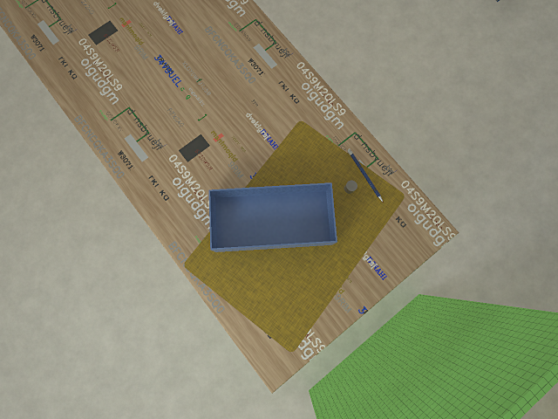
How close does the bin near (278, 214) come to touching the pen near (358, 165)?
9 centimeters
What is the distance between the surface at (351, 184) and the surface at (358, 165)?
6 centimeters
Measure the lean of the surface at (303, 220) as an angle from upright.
90°
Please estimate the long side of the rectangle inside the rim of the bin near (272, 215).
25 centimeters
